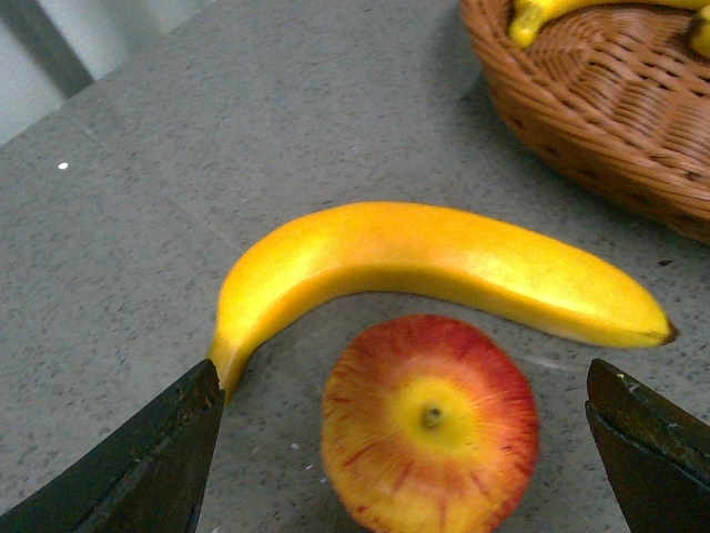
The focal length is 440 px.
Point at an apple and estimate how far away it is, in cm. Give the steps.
Position in the image: (429, 433)
Edges: (323, 423), (537, 423)
Size in pixels = 537 - 323 = 214 px
True size: about 6.1 cm
Depth = focal length * true size / size in pixels = 440 * 6.1 / 214 = 12.5 cm
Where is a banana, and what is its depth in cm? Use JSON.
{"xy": [464, 258], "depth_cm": 18.0}
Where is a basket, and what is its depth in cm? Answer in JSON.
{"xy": [605, 97], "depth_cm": 24.1}
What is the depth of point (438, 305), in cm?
20.7
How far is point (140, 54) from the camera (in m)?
0.330
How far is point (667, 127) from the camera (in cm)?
23.2
